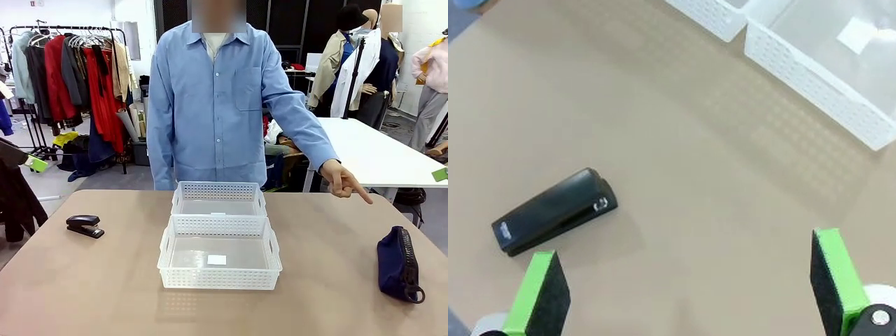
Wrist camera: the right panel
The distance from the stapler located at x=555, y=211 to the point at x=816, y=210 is 26.3 centimeters.
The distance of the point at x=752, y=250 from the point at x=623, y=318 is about 14.2 centimeters.
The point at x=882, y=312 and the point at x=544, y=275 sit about 9.0 centimeters from each other.
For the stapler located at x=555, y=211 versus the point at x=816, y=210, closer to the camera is the stapler located at x=555, y=211.
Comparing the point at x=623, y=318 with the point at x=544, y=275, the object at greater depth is the point at x=623, y=318.
